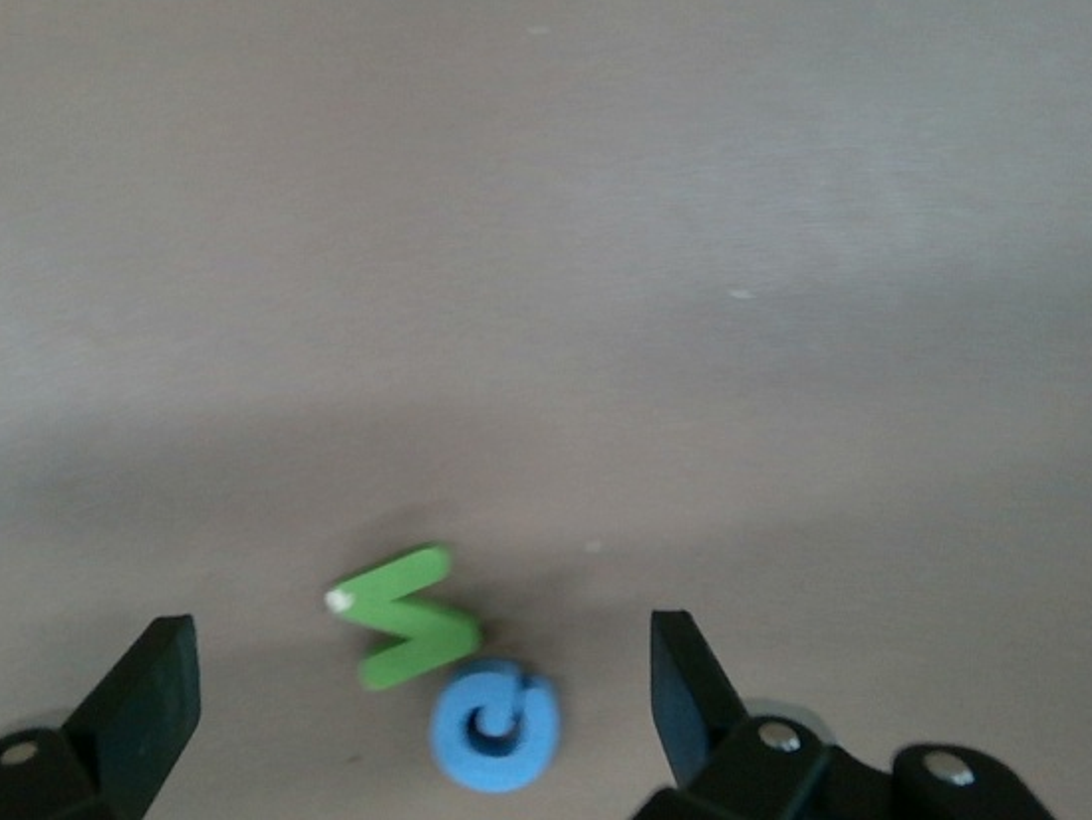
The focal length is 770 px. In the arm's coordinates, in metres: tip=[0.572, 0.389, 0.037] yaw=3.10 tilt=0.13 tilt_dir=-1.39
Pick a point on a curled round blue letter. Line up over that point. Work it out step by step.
Curled round blue letter: at (495, 721)
Going straight down, the gripper lands at: (435, 580)
Error right in the picture ≈ 0.015 m
Error up in the picture ≈ -0.036 m
Picture right, in the arm's axes = (cos(yaw), sin(yaw)) = (cos(3.10), sin(3.10)) = (-0.999, 0.042)
Picture up, in the arm's axes = (-sin(yaw), cos(yaw)) = (-0.042, -0.999)
Move = error right × picture right + error up × picture up = 0.015 × (-0.999, 0.042) + (-0.036) × (-0.042, -0.999) = (-0.013, 0.037) m
Target = tip + move = (0.572, 0.389) + (-0.013, 0.037) = (0.559, 0.426) m
Length of the move = √((-0.013)² + 0.037²) = 0.039 m
Lined up to begin with (within 0.02 m)? 0.039 ≥ 0.02, so no
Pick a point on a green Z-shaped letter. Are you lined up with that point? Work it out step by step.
Green Z-shaped letter: at (437, 636)
Going straight down, the gripper lands at: (435, 580)
Error right in the picture ≈ 0.000 m
Error up in the picture ≈ -0.015 m
Picture right, in the arm's axes = (cos(yaw), sin(yaw)) = (cos(3.10), sin(3.10)) = (-0.999, 0.042)
Picture up, in the arm's axes = (-sin(yaw), cos(yaw)) = (-0.042, -0.999)
Move = error right × picture right + error up × picture up = 0.000 × (-0.999, 0.042) + (-0.015) × (-0.042, -0.999) = (0.001, 0.015) m
Target = tip + move = (0.572, 0.389) + (0.001, 0.015) = (0.573, 0.404) m
Length of the move = √(0.001² + 0.015²) = 0.015 m
Lined up (within 0.02 m)? 0.015 < 0.02, so yes
